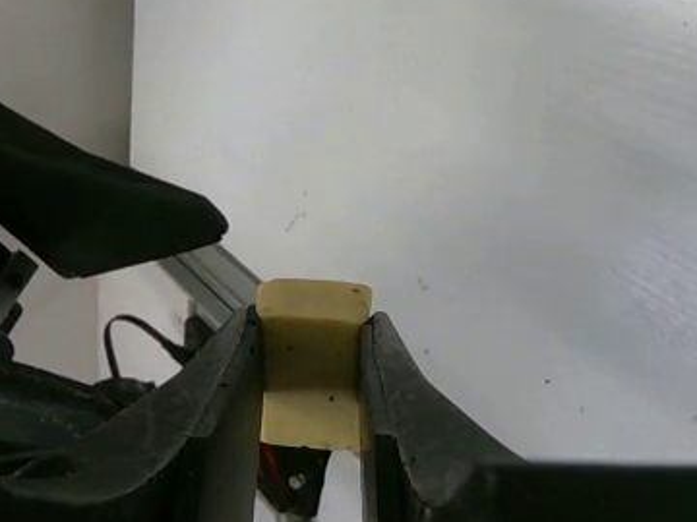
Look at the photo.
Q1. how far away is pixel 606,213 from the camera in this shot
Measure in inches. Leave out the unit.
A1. 13.2

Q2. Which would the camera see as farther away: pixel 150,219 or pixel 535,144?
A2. pixel 535,144

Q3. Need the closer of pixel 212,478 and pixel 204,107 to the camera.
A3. pixel 212,478

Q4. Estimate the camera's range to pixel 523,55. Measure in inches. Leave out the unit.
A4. 13.9

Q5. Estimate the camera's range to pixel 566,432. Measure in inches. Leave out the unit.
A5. 14.9

